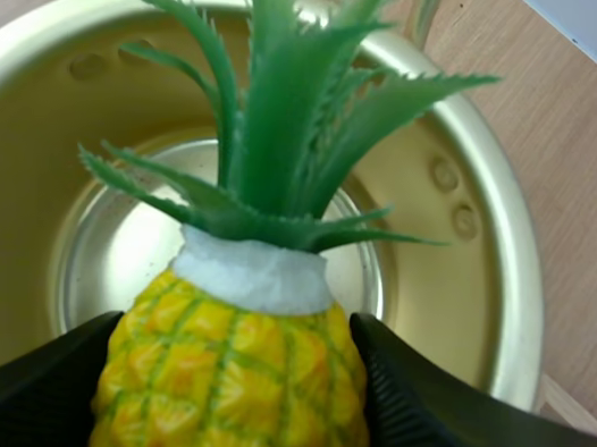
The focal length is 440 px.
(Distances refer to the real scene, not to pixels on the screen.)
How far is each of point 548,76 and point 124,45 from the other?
19.6cm

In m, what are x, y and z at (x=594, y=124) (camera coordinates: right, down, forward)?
(0.142, -0.048, 0.212)

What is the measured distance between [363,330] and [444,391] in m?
0.031

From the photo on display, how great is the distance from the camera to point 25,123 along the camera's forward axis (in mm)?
118

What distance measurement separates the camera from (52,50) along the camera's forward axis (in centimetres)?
10.9

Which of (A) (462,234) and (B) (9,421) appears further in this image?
(A) (462,234)

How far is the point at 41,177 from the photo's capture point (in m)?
0.136

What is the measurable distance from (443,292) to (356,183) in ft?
0.182

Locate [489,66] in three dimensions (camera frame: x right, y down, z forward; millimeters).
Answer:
(91, -75, 209)

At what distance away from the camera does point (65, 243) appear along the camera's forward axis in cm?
15.8

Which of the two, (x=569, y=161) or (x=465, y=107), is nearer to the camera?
(x=465, y=107)

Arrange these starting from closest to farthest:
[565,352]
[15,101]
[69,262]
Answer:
[15,101] < [69,262] < [565,352]

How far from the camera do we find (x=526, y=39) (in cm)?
21.5

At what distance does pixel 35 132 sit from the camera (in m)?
0.123

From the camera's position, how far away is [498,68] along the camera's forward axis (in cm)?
20.9

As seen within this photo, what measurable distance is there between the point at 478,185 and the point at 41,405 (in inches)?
4.37

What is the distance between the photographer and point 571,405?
0.525ft

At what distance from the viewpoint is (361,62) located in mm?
118

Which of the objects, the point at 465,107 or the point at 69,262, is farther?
the point at 69,262

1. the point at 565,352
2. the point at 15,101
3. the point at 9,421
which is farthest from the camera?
the point at 565,352

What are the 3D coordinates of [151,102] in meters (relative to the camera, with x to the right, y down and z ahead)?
(-0.050, -0.041, 0.148)

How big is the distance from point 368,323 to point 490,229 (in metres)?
0.041

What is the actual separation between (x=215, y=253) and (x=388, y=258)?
0.321ft
